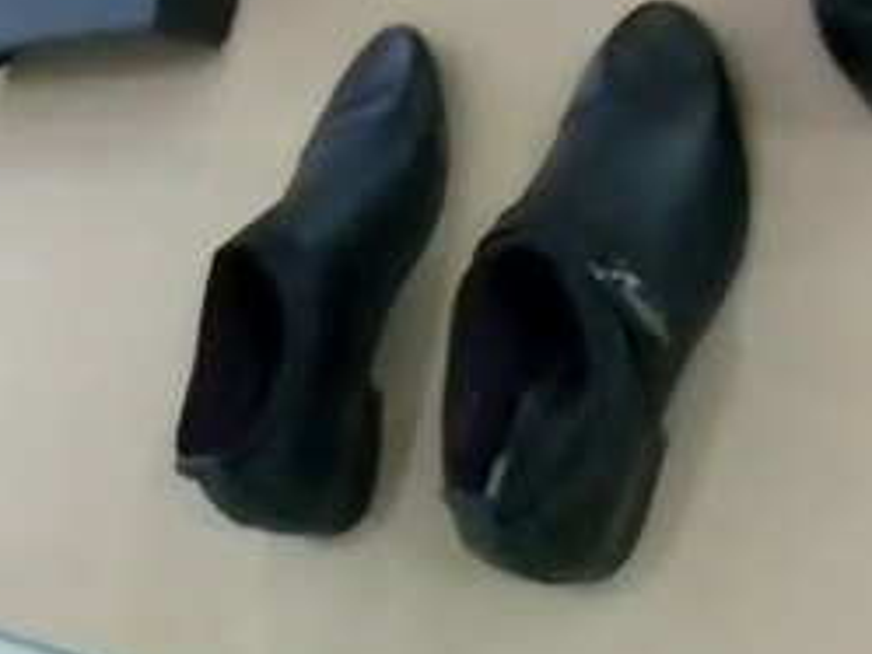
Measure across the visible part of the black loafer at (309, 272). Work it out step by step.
True span ≈ 8.4 cm
Edge pixels: (221, 251), (395, 293)
Span in the image = sqrt((395 - 221)^2 + (293 - 251)^2) = 179 px
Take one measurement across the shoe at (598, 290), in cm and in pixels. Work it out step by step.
True span ≈ 9.9 cm
Edge pixels: (480, 247), (701, 328)
Span in the image = sqrt((701 - 480)^2 + (328 - 247)^2) = 235 px
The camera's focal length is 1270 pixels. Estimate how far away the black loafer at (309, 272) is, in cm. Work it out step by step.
Distance = focal length * true span / span in the image = 1270 * 8.4 / 179 = 59.6 cm
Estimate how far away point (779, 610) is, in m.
0.496
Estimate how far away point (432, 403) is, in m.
0.612
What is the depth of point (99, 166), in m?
0.793
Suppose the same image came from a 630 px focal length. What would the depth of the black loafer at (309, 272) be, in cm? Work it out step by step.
Distance = focal length * true span / span in the image = 630 * 8.4 / 179 = 29.6 cm
